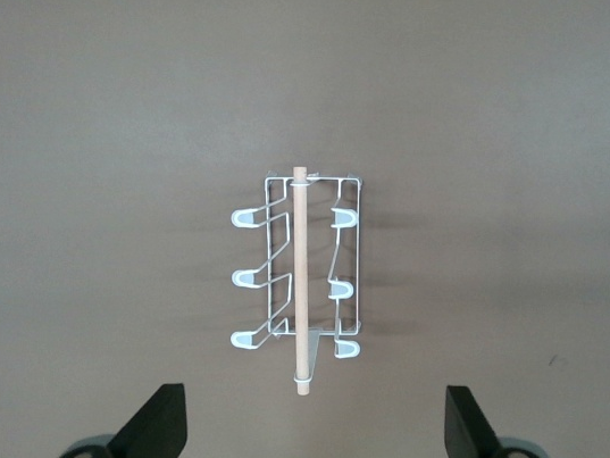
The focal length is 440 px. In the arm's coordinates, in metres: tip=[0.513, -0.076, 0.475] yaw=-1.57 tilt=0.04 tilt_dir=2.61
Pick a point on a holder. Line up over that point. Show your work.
Holder: at (300, 292)
Going straight down, the gripper lands at: (343, 248)
Gap right in the image ≈ -0.042 m
Gap up in the image ≈ -0.024 m
Image right, in the arm's axes = (cos(yaw), sin(yaw)) = (cos(-1.57), sin(-1.57)) = (0.001, -1.000)
Image up, in the arm's axes = (-sin(yaw), cos(yaw)) = (1.000, 0.001)
Move = gap right × image right + gap up × image up = -0.042 × (0.001, -1.000) + (-0.024) × (1.000, 0.001) = (-0.024, 0.042) m
Goal = tip + move = (0.513, -0.076) + (-0.024, 0.042) = (0.489, -0.034) m
Length of the move = √((-0.024)² + 0.042²) = 0.048 m
Lined up to begin with (within 0.02 m)? 0.048 ≥ 0.02, so no
